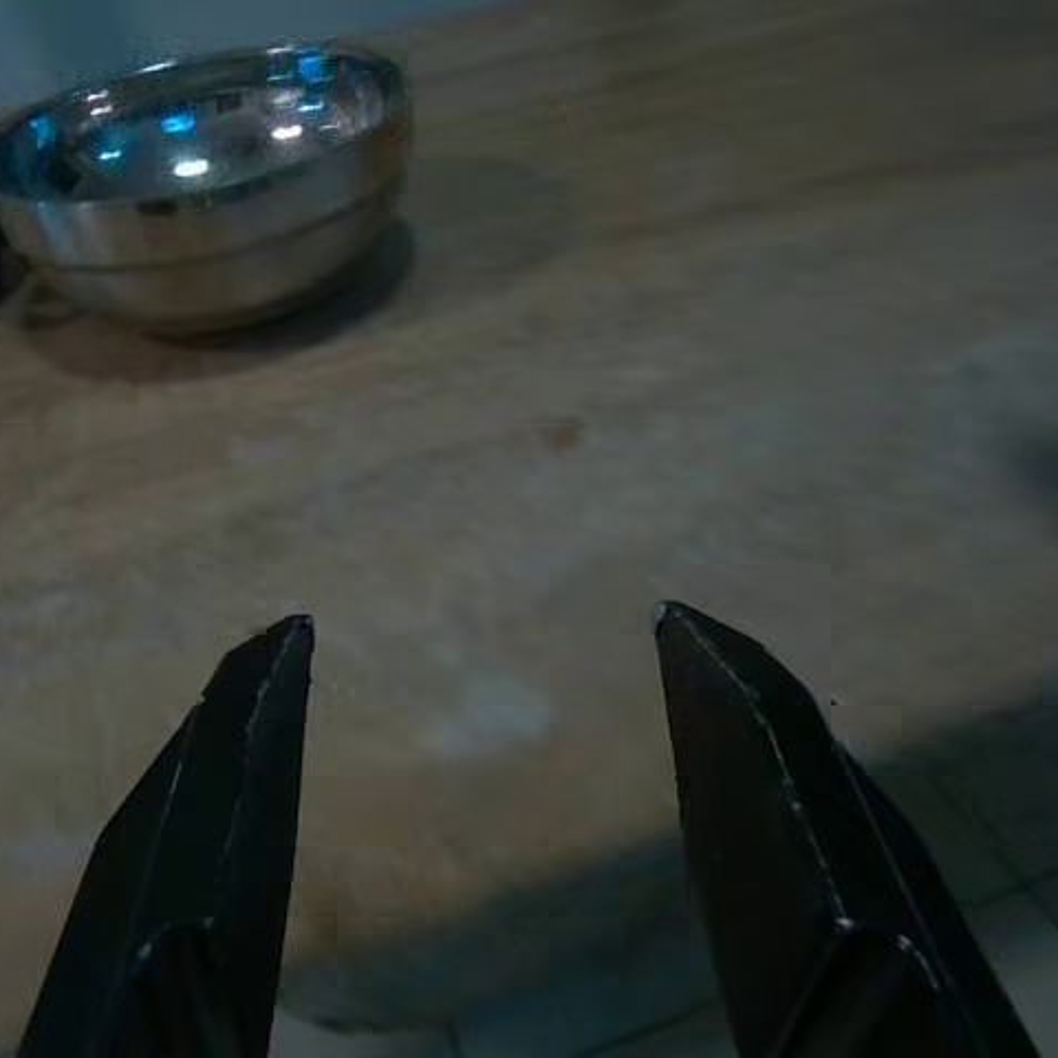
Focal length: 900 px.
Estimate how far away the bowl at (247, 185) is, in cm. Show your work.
Real span ≈ 13.9 cm
Endpoints: (4, 230), (406, 157)
Span in pixels = sqrt((406 - 4)^2 + (230 - 157)^2) = 409 px
Depth = focal length * real span / span in pixels = 900 * 13.9 / 409 = 30.6 cm
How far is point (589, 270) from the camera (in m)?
0.339
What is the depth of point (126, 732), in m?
0.208
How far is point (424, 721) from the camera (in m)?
0.201
